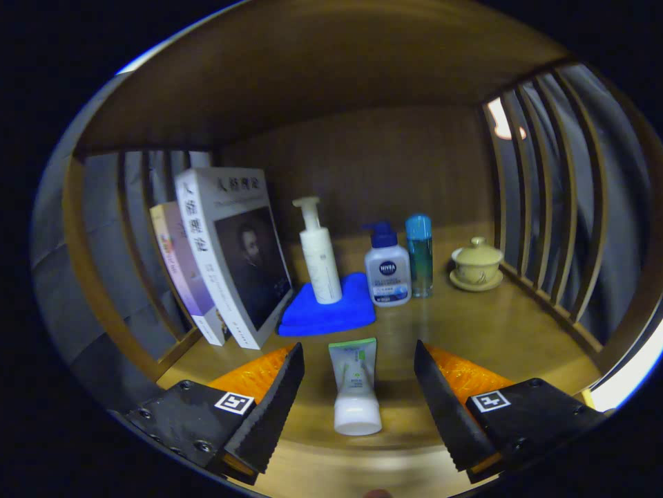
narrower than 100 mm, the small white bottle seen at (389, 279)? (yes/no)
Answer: yes
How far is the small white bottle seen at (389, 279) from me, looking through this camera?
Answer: 305 mm
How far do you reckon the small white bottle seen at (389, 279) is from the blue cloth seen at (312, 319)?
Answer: 121 mm
